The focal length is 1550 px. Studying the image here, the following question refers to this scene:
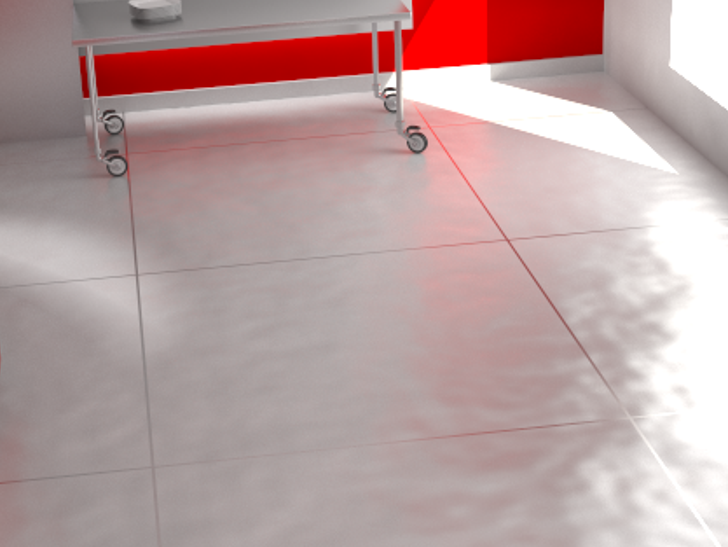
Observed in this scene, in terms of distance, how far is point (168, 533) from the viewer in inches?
174

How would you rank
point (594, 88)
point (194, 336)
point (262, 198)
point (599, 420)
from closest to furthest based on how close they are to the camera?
point (599, 420)
point (194, 336)
point (262, 198)
point (594, 88)

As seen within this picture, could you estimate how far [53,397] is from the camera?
5180mm

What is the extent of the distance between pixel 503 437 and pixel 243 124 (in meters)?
3.37

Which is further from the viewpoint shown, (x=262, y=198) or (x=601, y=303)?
(x=262, y=198)

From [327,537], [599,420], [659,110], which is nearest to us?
[327,537]

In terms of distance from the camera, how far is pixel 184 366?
17.6 ft

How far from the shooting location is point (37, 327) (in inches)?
224

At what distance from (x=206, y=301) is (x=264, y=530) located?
1.59 m

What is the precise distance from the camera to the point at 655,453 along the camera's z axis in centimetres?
476

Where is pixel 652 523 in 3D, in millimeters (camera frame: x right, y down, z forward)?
(795, 690, 4415)

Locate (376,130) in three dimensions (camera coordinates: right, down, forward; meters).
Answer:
(0.06, -0.71, 7.67)

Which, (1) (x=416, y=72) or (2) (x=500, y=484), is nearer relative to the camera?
(2) (x=500, y=484)

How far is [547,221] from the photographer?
650cm

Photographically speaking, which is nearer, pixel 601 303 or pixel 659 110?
pixel 601 303

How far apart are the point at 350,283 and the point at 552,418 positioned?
126 centimetres

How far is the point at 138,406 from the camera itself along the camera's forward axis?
5111mm

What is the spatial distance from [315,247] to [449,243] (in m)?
0.54

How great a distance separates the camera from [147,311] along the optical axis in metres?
5.79

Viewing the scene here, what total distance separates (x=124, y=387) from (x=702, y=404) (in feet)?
6.21

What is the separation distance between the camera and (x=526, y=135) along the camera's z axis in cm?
751

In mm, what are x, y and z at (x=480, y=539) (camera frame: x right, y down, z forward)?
(319, 731, 4362)

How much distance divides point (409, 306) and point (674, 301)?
37.8 inches
